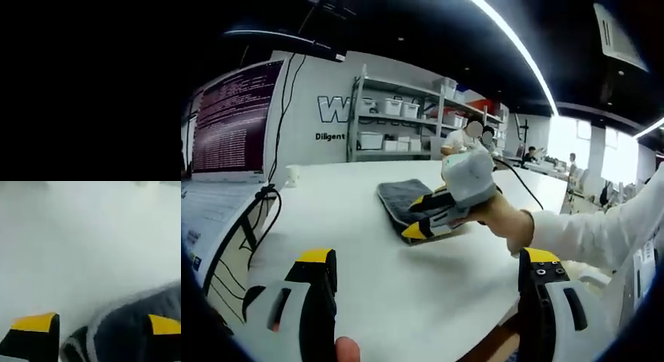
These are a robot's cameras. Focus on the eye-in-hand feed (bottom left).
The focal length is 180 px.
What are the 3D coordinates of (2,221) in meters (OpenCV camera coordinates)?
(-0.119, -0.062, 0.219)

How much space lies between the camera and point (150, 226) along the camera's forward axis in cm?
35.9

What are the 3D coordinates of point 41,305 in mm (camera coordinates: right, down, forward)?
(-46, 34, 167)

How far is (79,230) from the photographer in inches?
10.40

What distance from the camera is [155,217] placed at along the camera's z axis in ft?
1.311

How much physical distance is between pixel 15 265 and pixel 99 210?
0.676ft

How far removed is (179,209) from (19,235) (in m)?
0.524

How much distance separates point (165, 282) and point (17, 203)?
0.837 ft

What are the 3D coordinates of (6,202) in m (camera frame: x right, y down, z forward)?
(-0.134, -0.103, 0.249)

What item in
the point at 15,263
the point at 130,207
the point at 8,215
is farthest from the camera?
the point at 130,207

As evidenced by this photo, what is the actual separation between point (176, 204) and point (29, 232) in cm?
53.5

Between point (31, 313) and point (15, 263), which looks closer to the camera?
point (31, 313)

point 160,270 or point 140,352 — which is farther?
point 160,270

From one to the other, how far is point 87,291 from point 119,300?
38 millimetres

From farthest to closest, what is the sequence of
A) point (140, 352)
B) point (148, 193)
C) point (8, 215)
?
point (148, 193) > point (8, 215) > point (140, 352)

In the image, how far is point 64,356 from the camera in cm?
14.2

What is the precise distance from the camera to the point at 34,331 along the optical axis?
0.090 m

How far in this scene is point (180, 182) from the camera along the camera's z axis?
2141mm

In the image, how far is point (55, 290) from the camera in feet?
0.602

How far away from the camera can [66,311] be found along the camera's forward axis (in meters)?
0.172

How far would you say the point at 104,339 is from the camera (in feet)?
0.424

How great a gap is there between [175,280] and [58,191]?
270 millimetres

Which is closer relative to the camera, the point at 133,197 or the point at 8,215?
the point at 8,215
